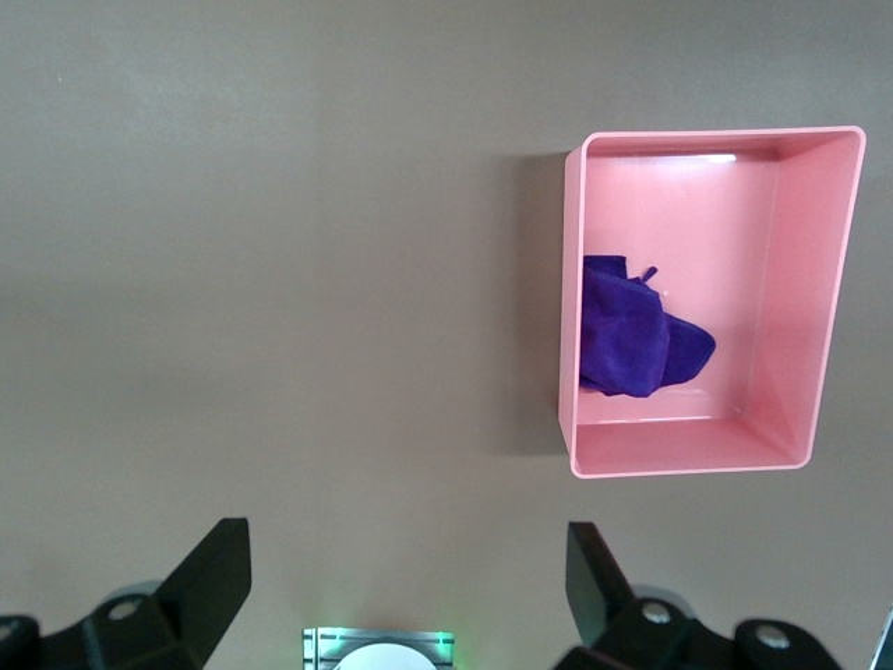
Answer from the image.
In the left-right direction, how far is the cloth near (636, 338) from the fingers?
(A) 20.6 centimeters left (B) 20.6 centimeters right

(B)

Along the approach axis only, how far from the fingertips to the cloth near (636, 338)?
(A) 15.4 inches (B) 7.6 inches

(A)

